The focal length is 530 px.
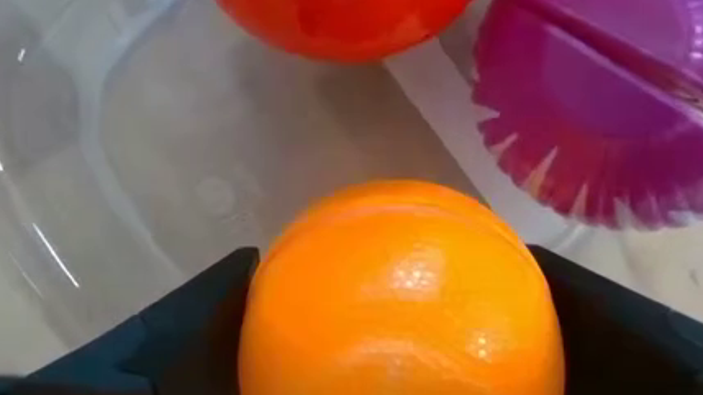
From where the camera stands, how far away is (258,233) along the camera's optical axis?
129mm

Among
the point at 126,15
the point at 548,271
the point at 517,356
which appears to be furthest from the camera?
the point at 126,15

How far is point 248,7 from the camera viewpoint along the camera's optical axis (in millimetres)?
79

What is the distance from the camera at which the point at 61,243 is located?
129 mm

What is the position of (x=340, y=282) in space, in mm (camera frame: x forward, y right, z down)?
(74, -2, 12)

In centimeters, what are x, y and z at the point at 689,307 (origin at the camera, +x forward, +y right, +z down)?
(14.2, 8.9, 2.9)

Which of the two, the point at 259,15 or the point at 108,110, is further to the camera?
the point at 108,110

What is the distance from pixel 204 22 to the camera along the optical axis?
0.115 m

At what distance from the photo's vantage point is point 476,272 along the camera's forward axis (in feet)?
0.245

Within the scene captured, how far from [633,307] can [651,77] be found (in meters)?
0.033

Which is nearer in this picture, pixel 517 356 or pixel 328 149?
pixel 517 356

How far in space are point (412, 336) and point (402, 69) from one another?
0.228 ft

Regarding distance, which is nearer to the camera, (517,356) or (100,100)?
(517,356)

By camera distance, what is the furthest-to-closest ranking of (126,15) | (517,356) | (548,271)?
1. (126,15)
2. (548,271)
3. (517,356)

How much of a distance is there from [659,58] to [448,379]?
5.3 cm

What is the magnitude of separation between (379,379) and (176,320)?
1.14 inches

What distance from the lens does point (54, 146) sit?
0.123 meters

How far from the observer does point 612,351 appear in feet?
0.246

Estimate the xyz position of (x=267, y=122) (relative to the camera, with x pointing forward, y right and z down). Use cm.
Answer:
(12.2, -1.9, -1.7)

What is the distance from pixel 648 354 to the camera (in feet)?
0.222

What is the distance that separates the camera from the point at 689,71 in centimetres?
7.4

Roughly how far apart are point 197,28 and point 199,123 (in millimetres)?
21
